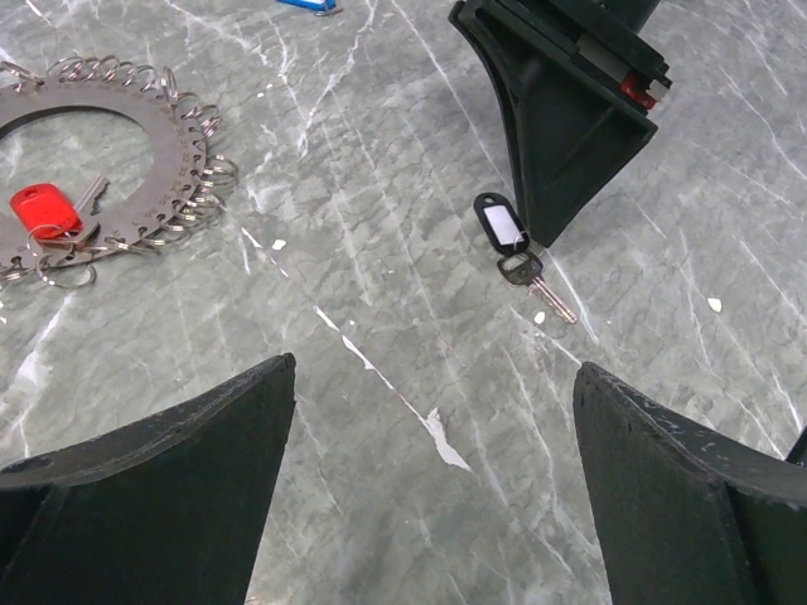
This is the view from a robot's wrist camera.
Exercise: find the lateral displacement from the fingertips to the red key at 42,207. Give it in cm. left 20 centimeters
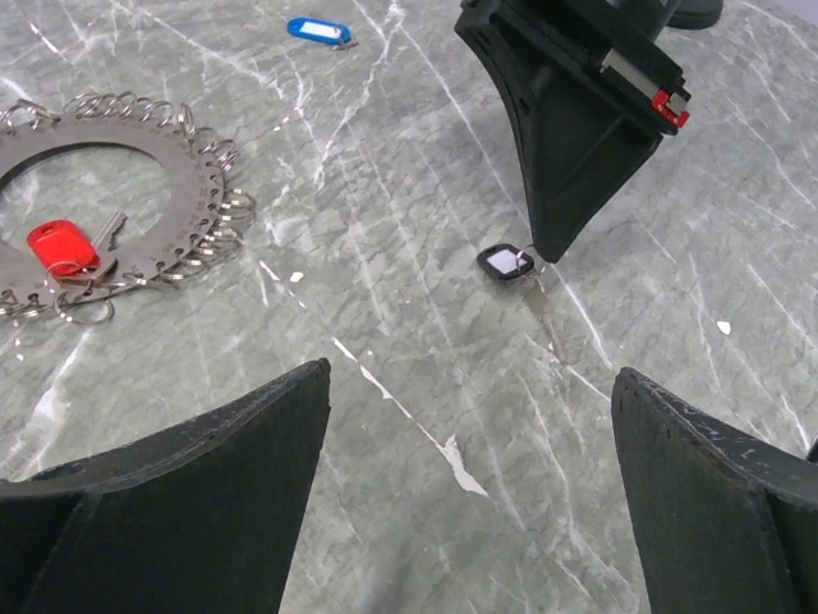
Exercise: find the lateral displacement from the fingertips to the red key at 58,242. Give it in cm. left 21 centimeters
